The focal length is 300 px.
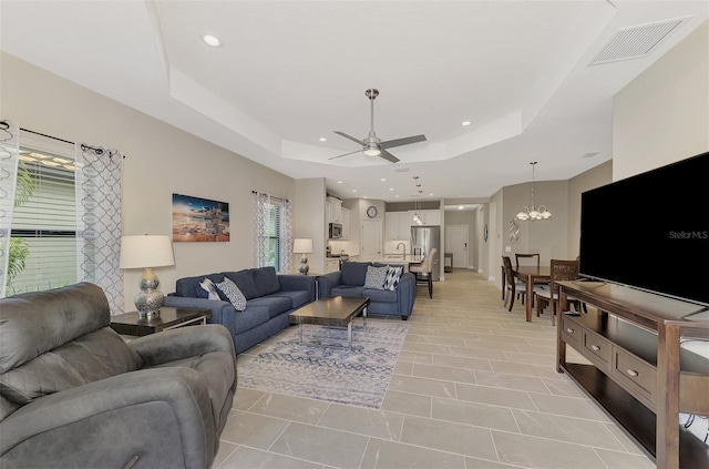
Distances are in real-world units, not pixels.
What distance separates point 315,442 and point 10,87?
3431 millimetres

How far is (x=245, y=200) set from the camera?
5023 mm

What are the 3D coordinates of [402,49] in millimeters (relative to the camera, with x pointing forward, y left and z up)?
(2480, -405, 1555)

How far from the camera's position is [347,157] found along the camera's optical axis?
18.1 feet

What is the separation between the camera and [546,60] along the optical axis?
8.65 feet

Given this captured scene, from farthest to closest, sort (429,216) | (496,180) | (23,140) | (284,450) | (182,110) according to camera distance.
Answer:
1. (429,216)
2. (496,180)
3. (182,110)
4. (23,140)
5. (284,450)

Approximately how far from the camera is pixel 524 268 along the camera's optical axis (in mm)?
5617

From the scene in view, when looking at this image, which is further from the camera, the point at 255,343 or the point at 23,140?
the point at 255,343

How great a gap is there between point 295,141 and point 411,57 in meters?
2.82

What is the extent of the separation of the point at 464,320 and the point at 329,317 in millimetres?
2602

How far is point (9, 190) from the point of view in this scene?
216 centimetres

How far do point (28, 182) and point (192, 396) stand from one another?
7.89 ft

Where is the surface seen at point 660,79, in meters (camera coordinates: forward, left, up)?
(2.24, -2.33, 1.18)

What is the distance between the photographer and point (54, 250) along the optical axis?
2.52m

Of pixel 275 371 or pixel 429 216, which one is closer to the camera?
pixel 275 371

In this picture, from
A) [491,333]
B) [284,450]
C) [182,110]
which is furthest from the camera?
[491,333]

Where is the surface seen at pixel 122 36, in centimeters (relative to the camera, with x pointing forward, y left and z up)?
(200, 157, 134)

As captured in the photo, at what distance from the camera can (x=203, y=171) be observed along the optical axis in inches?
162

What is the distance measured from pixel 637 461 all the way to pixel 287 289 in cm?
449

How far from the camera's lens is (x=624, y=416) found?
2092mm

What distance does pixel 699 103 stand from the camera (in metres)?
1.90

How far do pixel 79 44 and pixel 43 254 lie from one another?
5.48 ft

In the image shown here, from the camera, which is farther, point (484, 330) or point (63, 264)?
point (484, 330)
